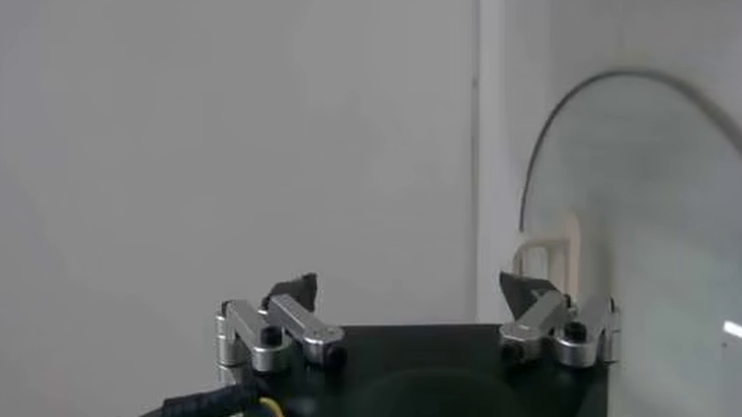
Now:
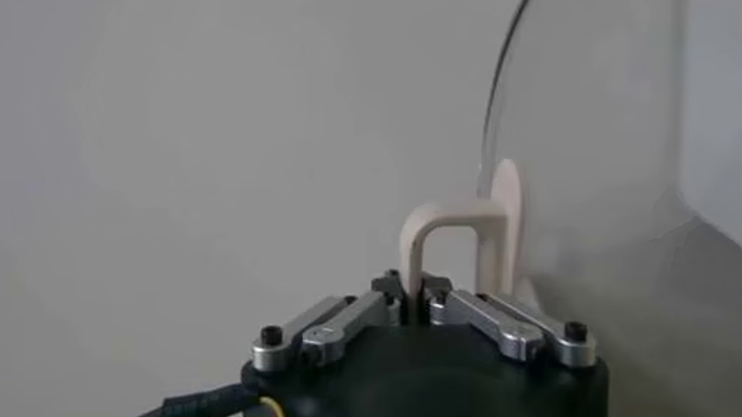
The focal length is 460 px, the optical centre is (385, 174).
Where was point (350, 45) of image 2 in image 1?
[179, 158]
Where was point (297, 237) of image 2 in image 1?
[96, 342]
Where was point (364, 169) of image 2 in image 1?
[178, 277]
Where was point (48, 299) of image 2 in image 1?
out of view
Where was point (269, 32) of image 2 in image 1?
[100, 135]
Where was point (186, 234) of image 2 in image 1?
out of view
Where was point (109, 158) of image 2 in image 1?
out of view
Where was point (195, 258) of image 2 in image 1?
out of view
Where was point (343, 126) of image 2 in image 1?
[162, 232]
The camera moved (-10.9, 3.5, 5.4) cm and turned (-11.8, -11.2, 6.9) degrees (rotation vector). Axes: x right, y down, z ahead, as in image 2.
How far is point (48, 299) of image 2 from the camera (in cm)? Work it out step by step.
Match in image 1: out of view, so can't triangulate
Depth ~ 71.1 cm
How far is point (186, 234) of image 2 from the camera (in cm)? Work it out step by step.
Match in image 1: out of view, so can't triangulate
Depth ~ 64.4 cm
